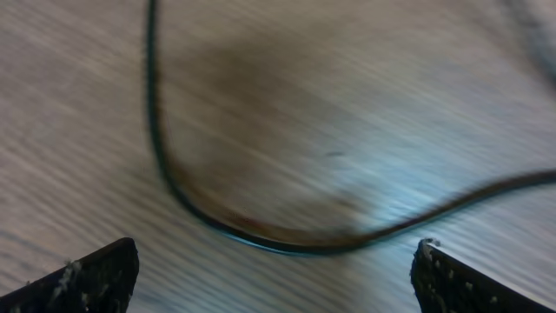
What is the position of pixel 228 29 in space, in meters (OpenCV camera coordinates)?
(-0.025, -0.064, 0.141)

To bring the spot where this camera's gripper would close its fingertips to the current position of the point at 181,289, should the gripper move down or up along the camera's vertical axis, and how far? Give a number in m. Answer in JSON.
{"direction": "down", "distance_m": 0.031}

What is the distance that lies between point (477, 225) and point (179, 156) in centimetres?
14.6

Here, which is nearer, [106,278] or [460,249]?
[106,278]

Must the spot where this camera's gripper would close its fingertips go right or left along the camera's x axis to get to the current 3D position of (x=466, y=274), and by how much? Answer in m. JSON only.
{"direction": "right", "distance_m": 0.049}

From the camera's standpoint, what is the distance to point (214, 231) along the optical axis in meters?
0.137

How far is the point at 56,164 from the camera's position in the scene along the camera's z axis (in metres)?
0.142

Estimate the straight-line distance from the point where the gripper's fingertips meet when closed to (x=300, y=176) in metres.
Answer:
0.049

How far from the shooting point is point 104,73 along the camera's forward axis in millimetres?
143

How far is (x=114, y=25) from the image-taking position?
14.4 cm

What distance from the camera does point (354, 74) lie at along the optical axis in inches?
5.40

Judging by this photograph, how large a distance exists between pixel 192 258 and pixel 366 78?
0.399 feet

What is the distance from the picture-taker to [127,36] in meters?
0.143

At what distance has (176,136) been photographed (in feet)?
0.458

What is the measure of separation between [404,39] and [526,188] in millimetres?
91

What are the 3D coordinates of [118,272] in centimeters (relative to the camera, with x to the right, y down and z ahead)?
(-4.8, 3.5, 8.5)

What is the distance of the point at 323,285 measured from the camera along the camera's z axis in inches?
5.27

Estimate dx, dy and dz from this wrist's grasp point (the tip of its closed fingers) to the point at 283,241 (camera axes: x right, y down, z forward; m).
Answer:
(0.003, 0.007, 0.040)

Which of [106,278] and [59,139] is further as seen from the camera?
[59,139]

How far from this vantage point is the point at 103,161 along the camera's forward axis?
0.141m

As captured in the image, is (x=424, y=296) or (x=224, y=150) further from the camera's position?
(x=224, y=150)

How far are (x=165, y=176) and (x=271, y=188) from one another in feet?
0.173

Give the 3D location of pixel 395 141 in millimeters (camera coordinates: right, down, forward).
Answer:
(56, -8, 135)

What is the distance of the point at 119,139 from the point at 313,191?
0.100m
